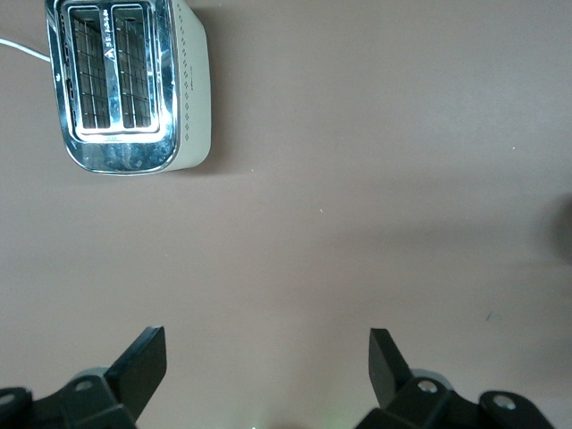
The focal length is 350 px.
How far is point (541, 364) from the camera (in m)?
0.647
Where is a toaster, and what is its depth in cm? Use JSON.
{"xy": [130, 60], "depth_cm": 43.8}
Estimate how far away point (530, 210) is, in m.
0.597
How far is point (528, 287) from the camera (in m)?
0.622
